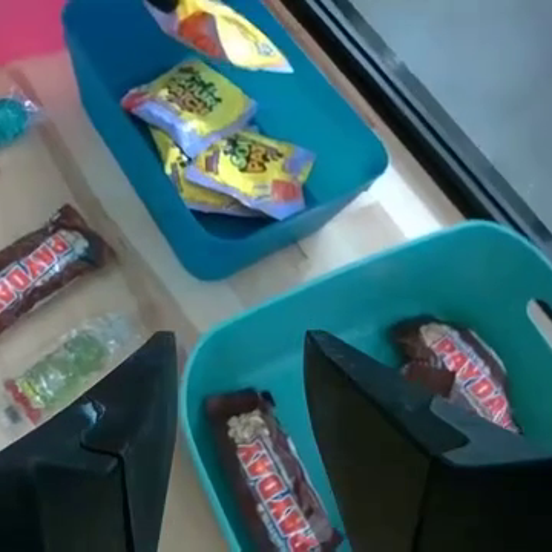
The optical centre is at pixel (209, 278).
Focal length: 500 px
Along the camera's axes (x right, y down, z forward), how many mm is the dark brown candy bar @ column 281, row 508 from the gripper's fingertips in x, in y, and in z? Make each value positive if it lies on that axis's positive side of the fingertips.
25, 92, 125

